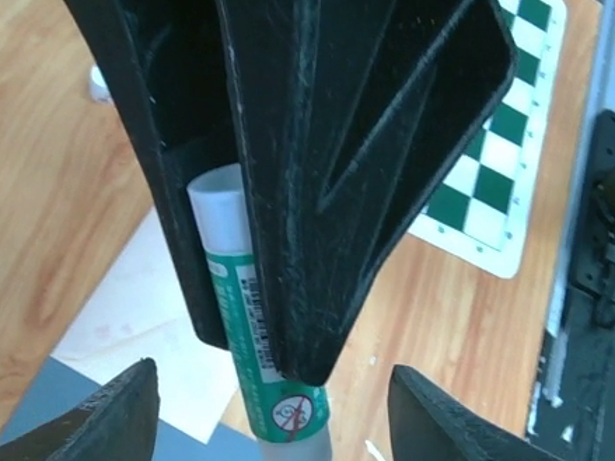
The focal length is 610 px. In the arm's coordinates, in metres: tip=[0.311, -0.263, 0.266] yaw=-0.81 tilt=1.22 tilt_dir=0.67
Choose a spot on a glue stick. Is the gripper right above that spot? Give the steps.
Glue stick: pixel (240, 299)
Where the gripper would land: (272, 375)
Error right in the picture: about -0.015 m
Error up in the picture: about 0.009 m
Picture right, in the arm's axes = (cos(yaw), sin(yaw)) = (cos(-0.81), sin(-0.81)) = (0.689, -0.724)
Picture up, in the arm's axes = (-sin(yaw), cos(yaw)) = (0.724, 0.689)
Move = error right * picture right + error up * picture up = -0.015 * (0.689, -0.724) + 0.009 * (0.724, 0.689) = (-0.004, 0.017) m
Goal = tip + move = (0.311, -0.263) + (-0.004, 0.017) = (0.307, -0.246) m
Length of the move = sqrt((-0.004)^2 + 0.017^2) = 0.017 m
Lined up (within 0.02 m)? 0.017 < 0.02, so yes
